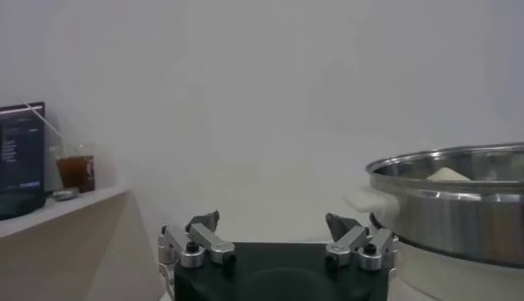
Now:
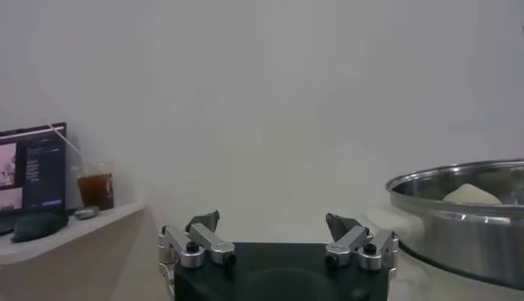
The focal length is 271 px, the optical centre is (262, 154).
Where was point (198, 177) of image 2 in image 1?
[182, 161]
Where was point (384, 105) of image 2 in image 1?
[370, 92]
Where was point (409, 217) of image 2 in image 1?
[386, 196]
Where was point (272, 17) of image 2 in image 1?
out of view
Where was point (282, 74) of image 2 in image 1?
[269, 57]
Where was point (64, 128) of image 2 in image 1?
[42, 107]
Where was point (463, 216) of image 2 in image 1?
[438, 194]
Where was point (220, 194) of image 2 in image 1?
[205, 178]
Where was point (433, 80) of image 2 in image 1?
[419, 67]
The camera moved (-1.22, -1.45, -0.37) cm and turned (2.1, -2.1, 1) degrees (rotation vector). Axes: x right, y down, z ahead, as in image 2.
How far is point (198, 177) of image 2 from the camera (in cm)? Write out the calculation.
Same point in image 1: (182, 161)
Lens distortion: small
Corrected for the turn = (182, 161) rotated by (-2.1, 2.1, -1) degrees = (193, 172)
Parallax in x = 193 - 198 = -5 px, too small to triangulate
Estimated depth ≈ 70.9 cm
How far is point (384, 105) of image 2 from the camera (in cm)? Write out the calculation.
Same point in image 1: (370, 92)
Lens distortion: small
Corrected for the turn = (370, 92) rotated by (-2.1, 2.1, -1) degrees = (380, 100)
Parallax in y = 100 - 105 = -5 px, too small to triangulate
Estimated depth ≈ 64.9 cm
